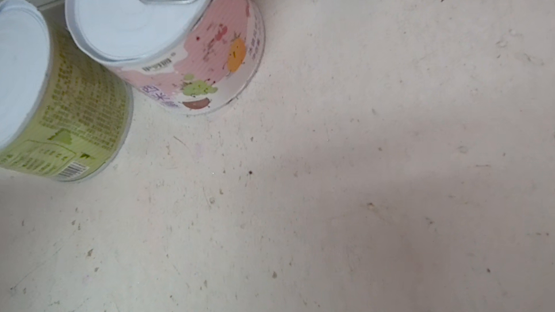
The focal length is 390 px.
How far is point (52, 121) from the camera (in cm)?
17.5
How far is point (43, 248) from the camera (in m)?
0.221
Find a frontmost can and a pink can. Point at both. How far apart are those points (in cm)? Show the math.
Frontmost can: at (31, 111), depth ≈ 16.5 cm
Pink can: at (165, 19), depth ≈ 15.5 cm
Offset in the image plane ≈ 6.8 cm
Depth offset = 16.5 − 15.5 = 1.0 cm
Total distance = √(offset in the image plane² + depth offset²) = √(6.8² + 1.0²) = 6.9 cm
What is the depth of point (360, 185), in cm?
17.0
